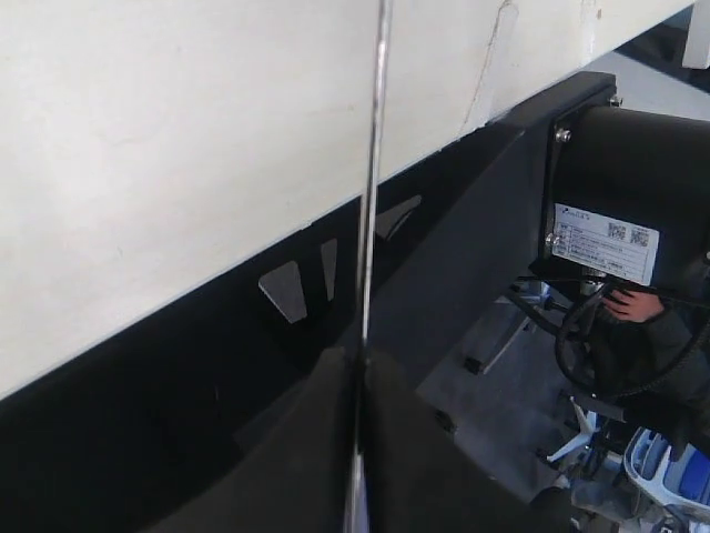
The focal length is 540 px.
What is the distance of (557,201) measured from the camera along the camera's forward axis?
1.075ft

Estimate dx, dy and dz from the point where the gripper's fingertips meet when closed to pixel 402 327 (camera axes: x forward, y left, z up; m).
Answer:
(0.236, -0.030, -0.024)

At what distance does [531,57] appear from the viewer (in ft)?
1.03

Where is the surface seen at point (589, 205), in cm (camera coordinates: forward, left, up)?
(31.5, -13.5, 2.0)

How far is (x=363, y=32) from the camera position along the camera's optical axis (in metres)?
0.21

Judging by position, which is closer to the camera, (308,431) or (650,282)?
(308,431)

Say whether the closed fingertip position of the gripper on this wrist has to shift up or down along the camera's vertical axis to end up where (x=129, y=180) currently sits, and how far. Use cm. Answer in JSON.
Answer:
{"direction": "up", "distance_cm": 5.0}

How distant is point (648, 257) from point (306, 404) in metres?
0.28

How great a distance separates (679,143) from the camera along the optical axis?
11.17 inches

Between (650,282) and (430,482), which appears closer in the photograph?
(430,482)

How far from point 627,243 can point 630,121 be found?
0.222 feet

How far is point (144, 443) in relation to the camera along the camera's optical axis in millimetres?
274

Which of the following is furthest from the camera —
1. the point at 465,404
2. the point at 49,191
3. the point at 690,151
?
the point at 465,404

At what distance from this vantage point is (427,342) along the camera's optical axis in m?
0.37

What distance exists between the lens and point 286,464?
7.2cm

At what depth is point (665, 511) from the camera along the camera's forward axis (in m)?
2.75

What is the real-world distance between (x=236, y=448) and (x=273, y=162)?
0.12m

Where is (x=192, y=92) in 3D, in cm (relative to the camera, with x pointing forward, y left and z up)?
(16.9, 4.9, 4.6)

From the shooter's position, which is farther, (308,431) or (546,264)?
(546,264)

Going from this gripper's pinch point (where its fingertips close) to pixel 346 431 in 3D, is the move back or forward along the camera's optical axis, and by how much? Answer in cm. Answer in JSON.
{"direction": "back", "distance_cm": 3.3}

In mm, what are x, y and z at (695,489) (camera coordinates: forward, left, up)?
(2508, -1559, -1129)

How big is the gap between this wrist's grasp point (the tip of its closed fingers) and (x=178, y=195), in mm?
92

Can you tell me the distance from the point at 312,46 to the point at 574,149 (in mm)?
180

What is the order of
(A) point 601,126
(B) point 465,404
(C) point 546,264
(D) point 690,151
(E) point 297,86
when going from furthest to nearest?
(B) point 465,404, (C) point 546,264, (A) point 601,126, (D) point 690,151, (E) point 297,86

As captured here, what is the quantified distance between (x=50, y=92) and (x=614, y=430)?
339.3 centimetres

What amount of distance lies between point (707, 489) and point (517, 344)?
1.11 m

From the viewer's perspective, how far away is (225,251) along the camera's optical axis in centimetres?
19.3
